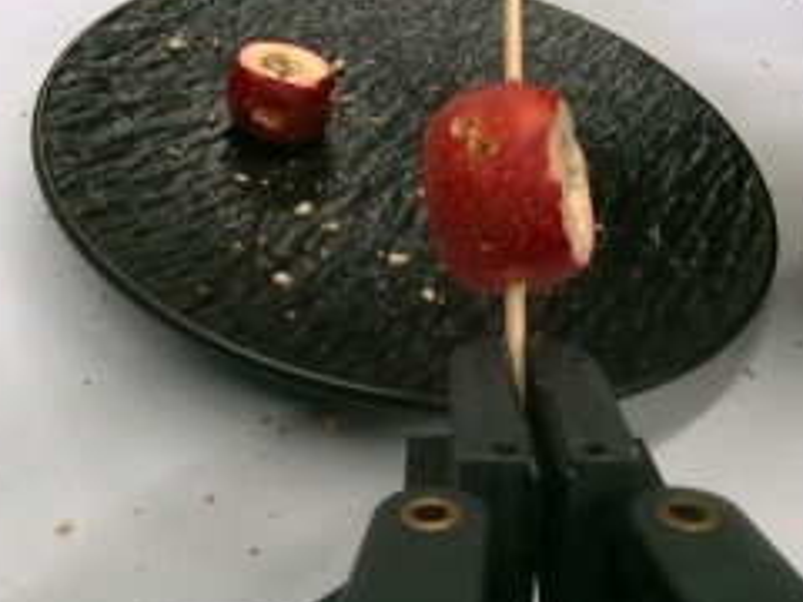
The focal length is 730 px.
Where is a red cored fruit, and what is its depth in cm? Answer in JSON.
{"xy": [503, 158], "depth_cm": 8.5}
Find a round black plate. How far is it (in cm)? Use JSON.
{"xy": [265, 245], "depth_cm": 18.0}
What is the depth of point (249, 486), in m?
0.151
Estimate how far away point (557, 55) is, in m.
0.267
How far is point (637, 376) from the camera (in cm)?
16.1
